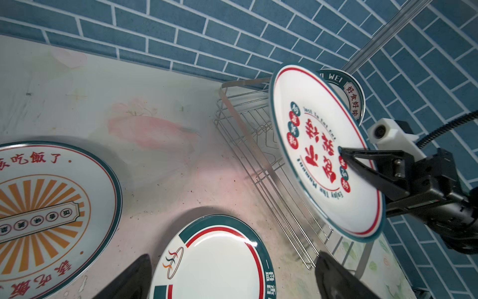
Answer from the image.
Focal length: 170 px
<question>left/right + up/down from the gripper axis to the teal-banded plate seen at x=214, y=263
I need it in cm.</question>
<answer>It's 2.8 cm left and 18.4 cm down.</answer>
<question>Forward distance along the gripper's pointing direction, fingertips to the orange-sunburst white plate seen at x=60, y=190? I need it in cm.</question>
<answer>Around 12.6 cm forward.</answer>
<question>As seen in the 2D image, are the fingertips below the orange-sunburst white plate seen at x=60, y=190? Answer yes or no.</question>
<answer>Yes.</answer>
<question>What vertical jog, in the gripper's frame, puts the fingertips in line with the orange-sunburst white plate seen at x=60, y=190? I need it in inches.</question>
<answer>Go 1.6 in down.</answer>
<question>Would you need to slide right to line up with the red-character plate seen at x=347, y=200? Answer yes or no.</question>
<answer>Yes.</answer>
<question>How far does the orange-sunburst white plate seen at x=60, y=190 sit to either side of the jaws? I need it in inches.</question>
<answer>8.9 in left, more or less.</answer>
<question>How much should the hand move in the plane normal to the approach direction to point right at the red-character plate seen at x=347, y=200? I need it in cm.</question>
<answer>It's 12.7 cm right and 2.7 cm down.</answer>
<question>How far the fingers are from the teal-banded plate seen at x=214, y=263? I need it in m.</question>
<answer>It measures 0.224 m.</answer>
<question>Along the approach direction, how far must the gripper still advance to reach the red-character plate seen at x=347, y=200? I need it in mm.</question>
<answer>Close to 82 mm.</answer>
